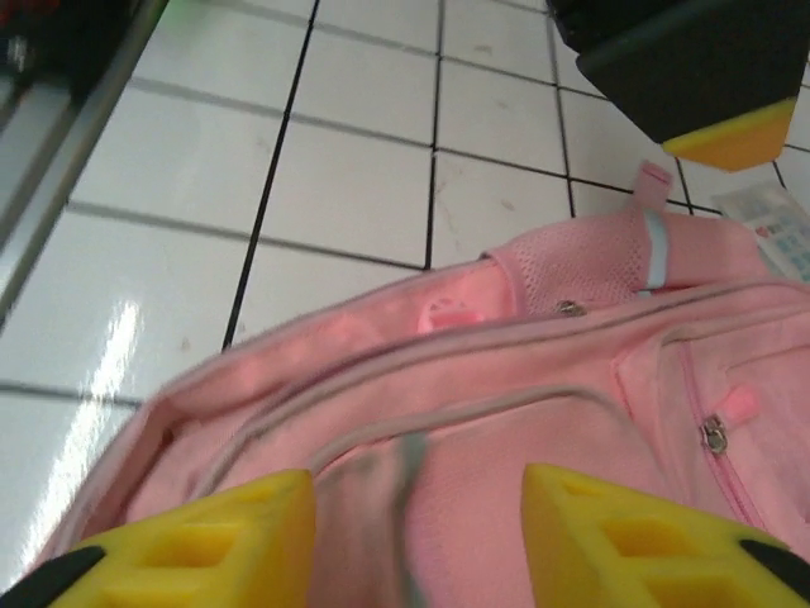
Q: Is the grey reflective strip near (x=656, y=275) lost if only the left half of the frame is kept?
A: Yes
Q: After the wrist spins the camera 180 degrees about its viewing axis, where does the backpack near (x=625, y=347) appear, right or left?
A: Left
